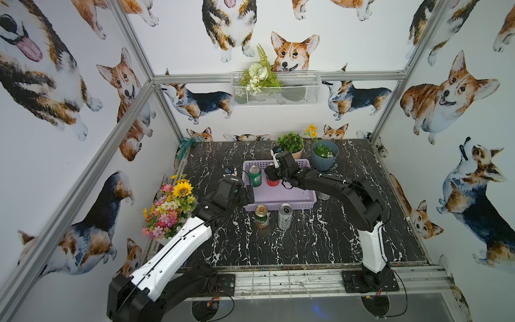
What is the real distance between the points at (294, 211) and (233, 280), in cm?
38.0
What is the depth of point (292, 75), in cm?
93.4
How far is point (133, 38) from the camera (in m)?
0.792
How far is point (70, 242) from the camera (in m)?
0.548
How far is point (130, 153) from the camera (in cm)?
79.5
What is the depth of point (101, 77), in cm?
66.8
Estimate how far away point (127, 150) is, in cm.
77.3
